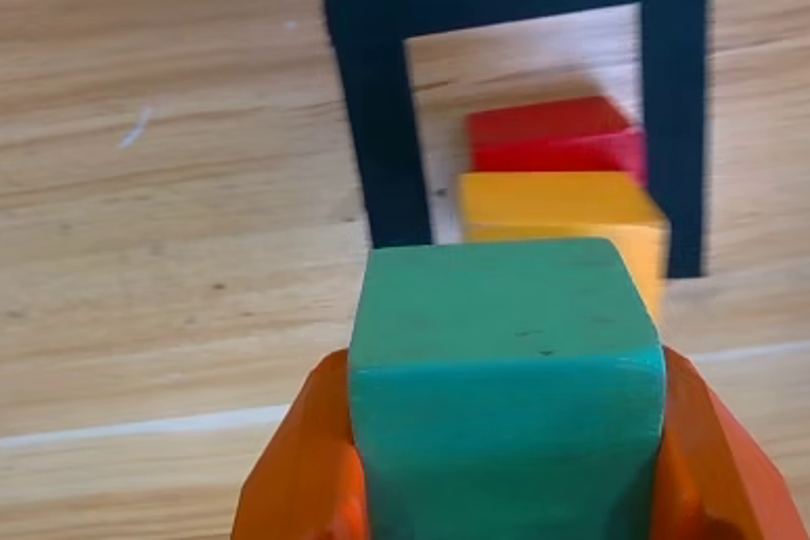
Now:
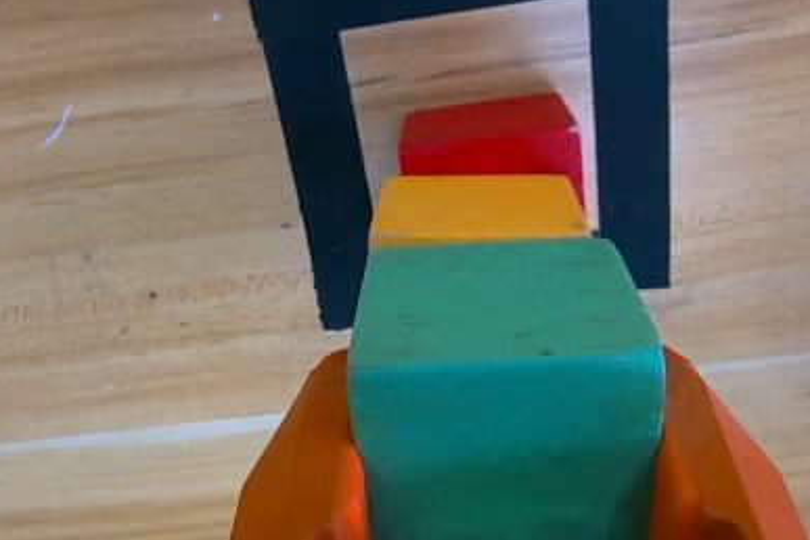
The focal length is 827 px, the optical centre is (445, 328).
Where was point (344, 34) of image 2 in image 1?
[408, 42]
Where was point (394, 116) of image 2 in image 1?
[454, 117]
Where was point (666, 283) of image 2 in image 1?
[702, 273]
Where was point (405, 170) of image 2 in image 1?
[469, 167]
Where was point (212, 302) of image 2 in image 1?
[275, 293]
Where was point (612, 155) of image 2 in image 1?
[654, 154]
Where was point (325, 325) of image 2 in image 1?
hidden
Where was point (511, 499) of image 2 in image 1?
moved
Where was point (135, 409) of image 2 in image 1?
[197, 396]
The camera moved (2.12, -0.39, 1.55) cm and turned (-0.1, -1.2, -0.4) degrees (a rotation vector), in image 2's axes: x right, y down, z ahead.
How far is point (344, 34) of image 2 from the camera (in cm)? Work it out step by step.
Same point in image 1: (408, 42)
Lens distortion: small
Without the rotation = (408, 42) rotated by (0.1, 1.2, 0.4) degrees = (427, 40)
Disparity in x = 427 - 344 = 83 px
Pixels from centre = 427 - 445 = -18 px
Depth = (focal length * move right - pixels from centre * move ahead) / disparity = (827 * 2.12 - (-18) * 1.55) / 83 = (1753.24 - (-27.9)) / 83 = 1781.14 / 83 = 21.5 cm
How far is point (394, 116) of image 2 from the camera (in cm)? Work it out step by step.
Same point in image 1: (454, 117)
Lens distortion: small
Without the rotation = (454, 117) rotated by (0.1, 1.2, 0.4) degrees = (473, 115)
Disparity in x = 473 - 394 = 79 px
Pixels from centre = 473 - 445 = 28 px
Depth = (focal length * move right - pixels from centre * move ahead) / disparity = (827 * 2.12 - 28 * 1.55) / 79 = (1753.24 - 43.4) / 79 = 1709.84 / 79 = 21.6 cm
